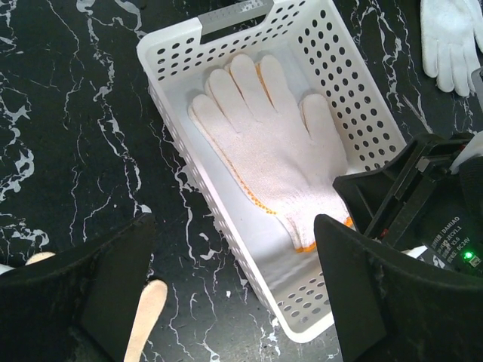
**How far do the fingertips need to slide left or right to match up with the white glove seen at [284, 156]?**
To line the gripper up with the white glove seen at [284, 156], it needs to move 0.055 m to the right.

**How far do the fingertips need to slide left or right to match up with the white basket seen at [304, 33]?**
To line the gripper up with the white basket, it needs to move 0.080 m to the right.

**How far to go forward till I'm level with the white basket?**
For the fingertips to be even with the white basket, the arm must advance 0.282 m.

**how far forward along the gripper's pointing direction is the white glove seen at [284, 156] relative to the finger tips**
The gripper's remaining advance to be level with the white glove seen at [284, 156] is 0.162 m.

